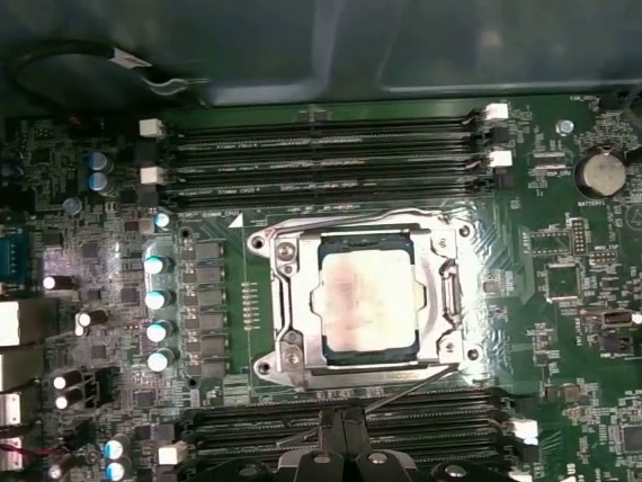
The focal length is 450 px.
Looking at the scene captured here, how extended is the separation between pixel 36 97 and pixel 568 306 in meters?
0.243

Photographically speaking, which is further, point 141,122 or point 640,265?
point 640,265

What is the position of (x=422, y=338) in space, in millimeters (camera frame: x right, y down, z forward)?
(45, 43, 198)

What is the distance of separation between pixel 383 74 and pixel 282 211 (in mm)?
73

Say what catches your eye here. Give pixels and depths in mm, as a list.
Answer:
- cpu [366, 303]: 196 mm
- green motherboard [586, 349]: 208 mm

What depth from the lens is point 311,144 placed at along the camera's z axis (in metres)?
0.204

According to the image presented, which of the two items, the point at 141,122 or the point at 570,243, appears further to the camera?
the point at 570,243

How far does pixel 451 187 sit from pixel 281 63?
9.3 cm

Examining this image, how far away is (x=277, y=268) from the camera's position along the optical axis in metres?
0.200

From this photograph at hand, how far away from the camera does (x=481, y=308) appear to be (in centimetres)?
20.7

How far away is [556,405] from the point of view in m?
0.206

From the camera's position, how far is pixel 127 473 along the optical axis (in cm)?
19.0

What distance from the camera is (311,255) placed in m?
0.198

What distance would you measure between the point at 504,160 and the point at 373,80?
0.066 m

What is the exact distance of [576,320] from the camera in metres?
0.209

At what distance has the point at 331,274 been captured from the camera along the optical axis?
0.646 ft

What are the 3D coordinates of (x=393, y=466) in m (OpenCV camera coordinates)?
(0.018, 0.054, 0.106)
